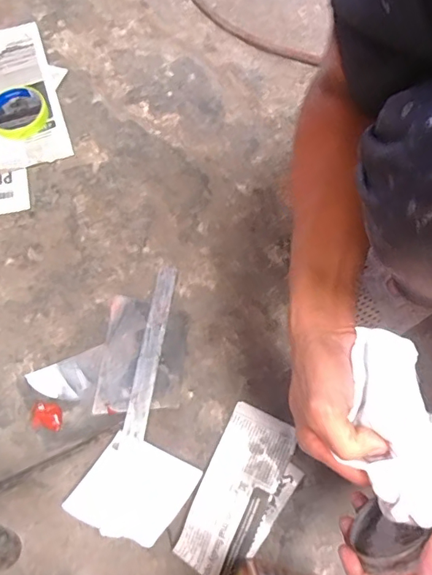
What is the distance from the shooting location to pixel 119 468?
0.49 metres

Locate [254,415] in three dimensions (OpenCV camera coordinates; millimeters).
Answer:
(45, 146, 514)

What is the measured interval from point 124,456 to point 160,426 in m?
0.05

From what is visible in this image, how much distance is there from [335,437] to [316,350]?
0.06 meters

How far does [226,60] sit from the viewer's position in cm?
72.0

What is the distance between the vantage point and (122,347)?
55.0cm

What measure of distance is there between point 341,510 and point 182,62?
0.68 m

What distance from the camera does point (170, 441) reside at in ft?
1.67

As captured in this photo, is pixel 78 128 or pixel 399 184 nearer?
pixel 399 184

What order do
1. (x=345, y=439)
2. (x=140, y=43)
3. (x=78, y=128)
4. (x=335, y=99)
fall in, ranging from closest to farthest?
1. (x=345, y=439)
2. (x=335, y=99)
3. (x=78, y=128)
4. (x=140, y=43)

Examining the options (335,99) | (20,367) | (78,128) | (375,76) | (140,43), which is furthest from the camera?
(140,43)

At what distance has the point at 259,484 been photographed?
1.597 feet

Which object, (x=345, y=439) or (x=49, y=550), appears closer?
(x=345, y=439)

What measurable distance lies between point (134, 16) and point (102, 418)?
665mm

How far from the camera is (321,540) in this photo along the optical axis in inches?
18.45

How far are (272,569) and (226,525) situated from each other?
0.202 ft

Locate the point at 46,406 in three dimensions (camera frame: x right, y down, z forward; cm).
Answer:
(-19.9, 14.0, 52.9)

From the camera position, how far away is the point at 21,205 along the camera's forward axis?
0.63 m

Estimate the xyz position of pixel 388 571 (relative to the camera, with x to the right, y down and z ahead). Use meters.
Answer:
(0.114, 0.188, 0.297)

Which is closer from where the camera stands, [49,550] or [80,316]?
[49,550]

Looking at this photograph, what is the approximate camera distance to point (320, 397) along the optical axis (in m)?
0.30

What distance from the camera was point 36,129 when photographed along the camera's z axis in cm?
66.9

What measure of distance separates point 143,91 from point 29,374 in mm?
459
